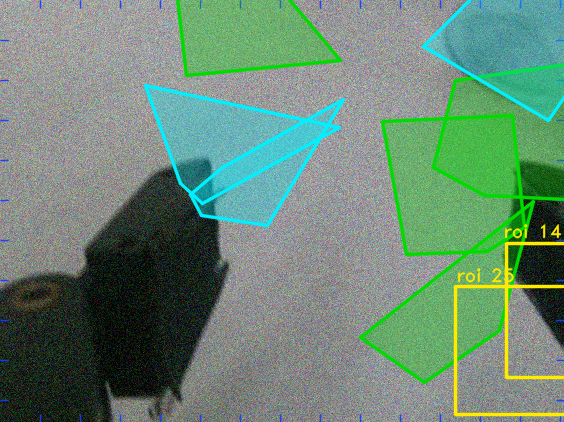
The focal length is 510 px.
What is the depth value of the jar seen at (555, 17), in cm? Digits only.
19.7
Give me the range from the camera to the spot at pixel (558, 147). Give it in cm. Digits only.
22.3
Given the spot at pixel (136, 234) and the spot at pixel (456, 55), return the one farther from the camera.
spot at pixel (456, 55)
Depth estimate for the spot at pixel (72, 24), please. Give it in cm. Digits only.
22.5
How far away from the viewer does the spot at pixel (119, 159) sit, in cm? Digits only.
18.8
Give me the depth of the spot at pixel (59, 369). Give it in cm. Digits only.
6.2
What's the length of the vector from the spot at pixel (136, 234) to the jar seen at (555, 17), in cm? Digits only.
19.5
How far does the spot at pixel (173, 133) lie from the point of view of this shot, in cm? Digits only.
19.8
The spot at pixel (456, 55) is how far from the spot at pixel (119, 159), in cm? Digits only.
16.4
